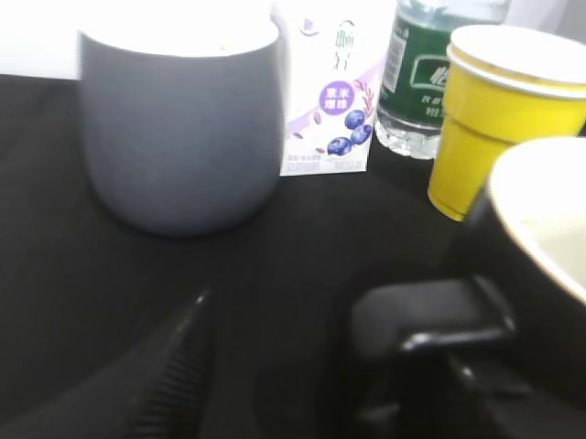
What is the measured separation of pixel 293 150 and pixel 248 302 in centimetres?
9.8

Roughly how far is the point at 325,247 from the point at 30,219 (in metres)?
0.132

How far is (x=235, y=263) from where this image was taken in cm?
19.1

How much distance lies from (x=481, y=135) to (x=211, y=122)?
121mm

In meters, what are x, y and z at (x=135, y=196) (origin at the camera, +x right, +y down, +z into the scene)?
(-0.064, -0.003, 0.185)

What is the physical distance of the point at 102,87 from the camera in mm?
165

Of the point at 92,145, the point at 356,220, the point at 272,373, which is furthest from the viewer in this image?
the point at 356,220

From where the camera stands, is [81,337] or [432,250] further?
[432,250]

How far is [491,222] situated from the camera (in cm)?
9.9

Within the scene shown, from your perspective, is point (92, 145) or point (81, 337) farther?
point (92, 145)

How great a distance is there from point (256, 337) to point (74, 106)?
0.708 feet

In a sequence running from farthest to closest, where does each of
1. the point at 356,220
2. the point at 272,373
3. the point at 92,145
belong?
the point at 356,220, the point at 92,145, the point at 272,373

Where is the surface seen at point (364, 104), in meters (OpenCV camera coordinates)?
(0.038, -0.053, 0.239)

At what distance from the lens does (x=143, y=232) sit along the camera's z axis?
0.661 feet

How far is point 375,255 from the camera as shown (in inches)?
8.02

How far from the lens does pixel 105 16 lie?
0.639 feet

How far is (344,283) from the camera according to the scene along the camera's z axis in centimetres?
18.8

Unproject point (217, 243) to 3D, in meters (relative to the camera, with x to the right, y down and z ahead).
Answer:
(-0.034, 0.017, 0.200)

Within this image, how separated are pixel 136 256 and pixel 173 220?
2.1 centimetres

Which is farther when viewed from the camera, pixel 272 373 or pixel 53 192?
pixel 53 192

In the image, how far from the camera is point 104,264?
18.4 centimetres

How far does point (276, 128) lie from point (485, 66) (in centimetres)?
9.3

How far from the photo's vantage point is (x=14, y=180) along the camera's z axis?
22.4 cm
